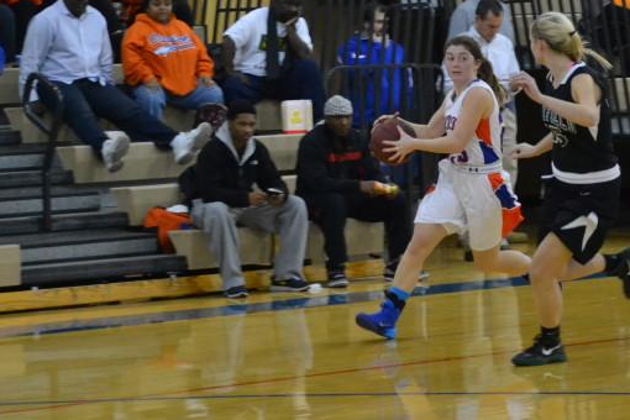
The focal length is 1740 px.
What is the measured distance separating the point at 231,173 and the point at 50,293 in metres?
1.59

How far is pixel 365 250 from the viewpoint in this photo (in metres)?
13.5

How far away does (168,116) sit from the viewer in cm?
1384

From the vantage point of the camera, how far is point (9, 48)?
1372 centimetres

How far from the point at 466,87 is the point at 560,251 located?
1047mm

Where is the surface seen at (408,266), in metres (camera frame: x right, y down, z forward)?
(0.51, 0.31, 9.61)

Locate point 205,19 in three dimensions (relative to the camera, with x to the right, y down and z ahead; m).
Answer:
(-1.02, -1.78, 16.25)

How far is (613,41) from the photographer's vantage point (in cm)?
1619

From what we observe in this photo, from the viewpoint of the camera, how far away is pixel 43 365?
931 cm

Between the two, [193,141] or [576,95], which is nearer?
[576,95]

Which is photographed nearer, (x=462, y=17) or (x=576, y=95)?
(x=576, y=95)

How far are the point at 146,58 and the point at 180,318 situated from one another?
2.99 meters

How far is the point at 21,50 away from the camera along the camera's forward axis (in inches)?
556

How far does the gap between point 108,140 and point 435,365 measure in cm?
475

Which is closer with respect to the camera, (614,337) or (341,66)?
(614,337)

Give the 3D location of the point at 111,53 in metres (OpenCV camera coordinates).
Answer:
(-1.58, -1.21, 13.51)

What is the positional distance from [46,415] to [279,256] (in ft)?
16.5

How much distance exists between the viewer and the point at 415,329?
1030cm

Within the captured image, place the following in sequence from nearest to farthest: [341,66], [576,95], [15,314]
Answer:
[576,95], [15,314], [341,66]

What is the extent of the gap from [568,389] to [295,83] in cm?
670

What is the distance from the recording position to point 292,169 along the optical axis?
13.8m

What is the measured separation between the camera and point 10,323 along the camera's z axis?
11.2 metres

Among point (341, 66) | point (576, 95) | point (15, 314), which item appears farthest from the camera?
point (341, 66)
